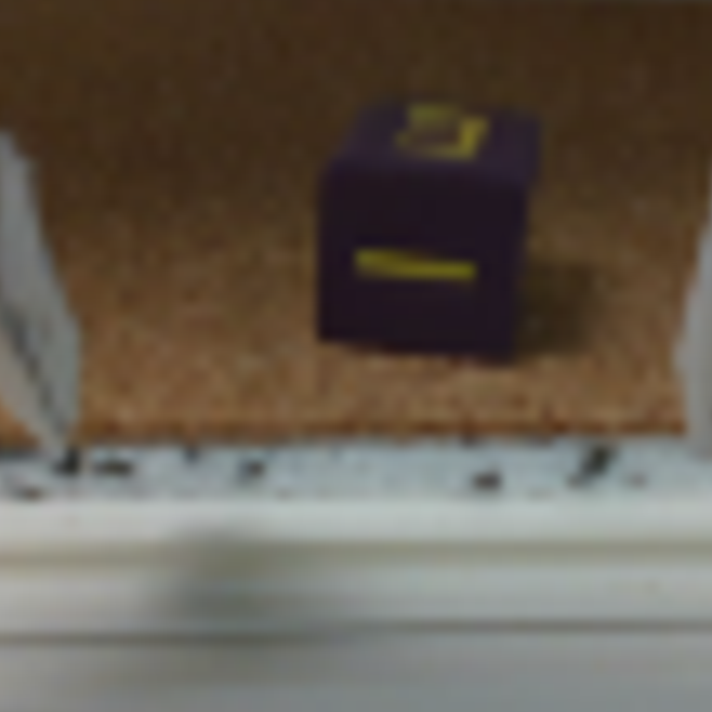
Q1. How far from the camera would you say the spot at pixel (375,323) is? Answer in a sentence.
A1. From where the picture was taken, the spot at pixel (375,323) is about 239mm away.

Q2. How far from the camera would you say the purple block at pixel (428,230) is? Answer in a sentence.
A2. From where the picture was taken, the purple block at pixel (428,230) is about 230mm away.

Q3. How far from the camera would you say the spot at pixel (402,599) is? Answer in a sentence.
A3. From where the picture was taken, the spot at pixel (402,599) is about 202mm away.

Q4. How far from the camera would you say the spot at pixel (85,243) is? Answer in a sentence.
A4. From where the picture was taken, the spot at pixel (85,243) is about 281mm away.

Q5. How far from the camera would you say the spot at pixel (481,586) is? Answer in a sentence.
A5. From where the picture was taken, the spot at pixel (481,586) is about 205mm away.

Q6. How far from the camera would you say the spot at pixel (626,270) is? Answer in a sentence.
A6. From where the picture was taken, the spot at pixel (626,270) is about 279mm away.

